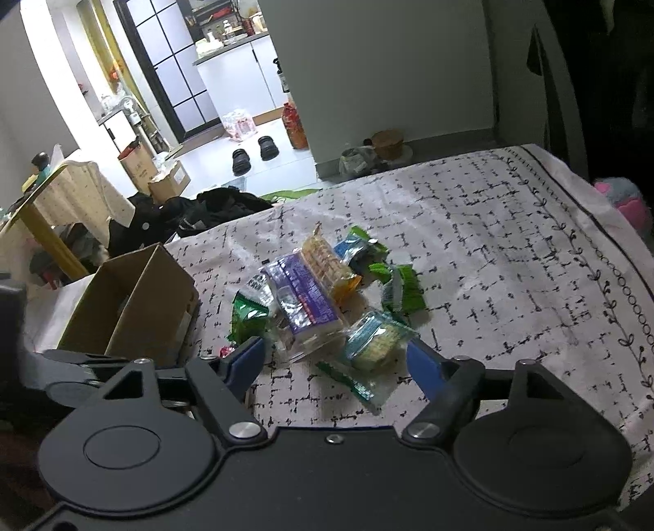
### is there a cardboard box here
yep

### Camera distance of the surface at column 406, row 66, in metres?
It's 1.075 m away.

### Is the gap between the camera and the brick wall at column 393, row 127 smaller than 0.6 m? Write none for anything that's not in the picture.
none

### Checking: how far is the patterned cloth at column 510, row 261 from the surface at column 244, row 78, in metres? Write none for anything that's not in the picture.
I'd say 2.521 m.

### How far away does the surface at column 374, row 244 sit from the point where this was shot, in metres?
0.348 m from the camera.

